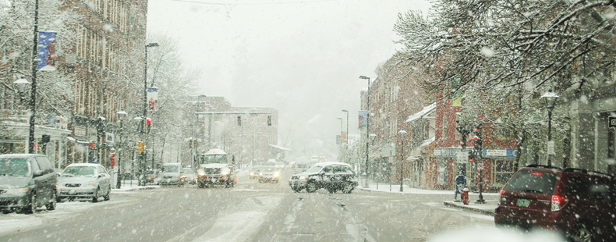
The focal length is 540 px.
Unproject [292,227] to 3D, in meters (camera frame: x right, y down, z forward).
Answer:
(-0.38, 2.53, 12.86)

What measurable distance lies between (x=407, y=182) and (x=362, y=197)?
20.9 meters

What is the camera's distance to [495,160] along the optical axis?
125ft

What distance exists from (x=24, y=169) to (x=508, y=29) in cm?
1440

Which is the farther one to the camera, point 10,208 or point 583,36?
point 10,208

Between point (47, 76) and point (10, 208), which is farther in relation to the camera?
point (47, 76)

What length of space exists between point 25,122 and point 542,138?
3013 centimetres

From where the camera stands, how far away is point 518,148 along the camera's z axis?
27.6 meters

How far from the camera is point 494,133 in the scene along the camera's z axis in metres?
30.6

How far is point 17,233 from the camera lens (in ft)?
38.6

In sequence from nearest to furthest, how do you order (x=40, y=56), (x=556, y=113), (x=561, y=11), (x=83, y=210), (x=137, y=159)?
(x=561, y=11), (x=83, y=210), (x=40, y=56), (x=556, y=113), (x=137, y=159)

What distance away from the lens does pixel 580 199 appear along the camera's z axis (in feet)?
34.4

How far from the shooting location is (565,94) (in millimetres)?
26406

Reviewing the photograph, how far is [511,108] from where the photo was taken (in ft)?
88.1

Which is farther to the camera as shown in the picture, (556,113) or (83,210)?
(556,113)

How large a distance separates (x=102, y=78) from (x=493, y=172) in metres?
31.3

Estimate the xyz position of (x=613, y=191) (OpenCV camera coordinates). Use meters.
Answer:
(6.26, 1.45, 11.09)

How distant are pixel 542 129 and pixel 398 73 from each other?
79.7ft

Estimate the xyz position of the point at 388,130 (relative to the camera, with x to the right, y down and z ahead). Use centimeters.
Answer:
(901, 109, 6044)

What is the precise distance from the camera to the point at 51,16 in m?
29.2

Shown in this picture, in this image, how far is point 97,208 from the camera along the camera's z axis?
1916 centimetres

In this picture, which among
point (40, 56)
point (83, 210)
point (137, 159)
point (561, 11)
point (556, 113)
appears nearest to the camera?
point (561, 11)

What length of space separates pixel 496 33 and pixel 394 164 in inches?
1721
